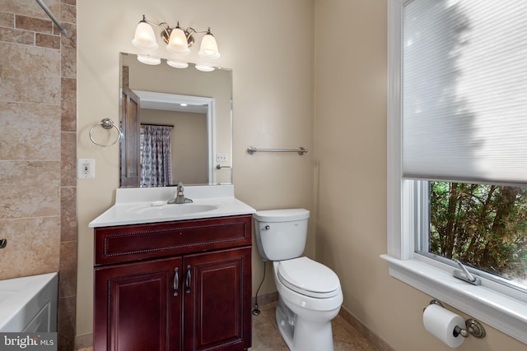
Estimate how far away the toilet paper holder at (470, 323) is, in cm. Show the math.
Opposite edges: (428, 305), (486, 334)
Physical size ≈ 27.1 cm
Apparent size = √((486 - 428)² + (334 - 305)²) = 65 px
Focal length ≈ 240 px
Distance from the camera = focal length × physical size / apparent size = 240 × 27.1 / 65 = 100.1 cm
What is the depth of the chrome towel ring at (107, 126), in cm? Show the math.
Opposite edges: (92, 143), (117, 125)
Physical size ≈ 18.9 cm
Apparent size = √((117 - 92)² + (143 - 125)²) = 31 px
Distance from the camera = focal length × physical size / apparent size = 240 × 18.9 / 31 = 146.3 cm
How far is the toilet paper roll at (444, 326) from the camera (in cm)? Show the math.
Opposite edges: (423, 310), (465, 338)
Physical size ≈ 21.4 cm
Apparent size = √((465 - 423)² + (338 - 310)²) = 50 px
Distance from the camera = focal length × physical size / apparent size = 240 × 21.4 / 50 = 102.7 cm
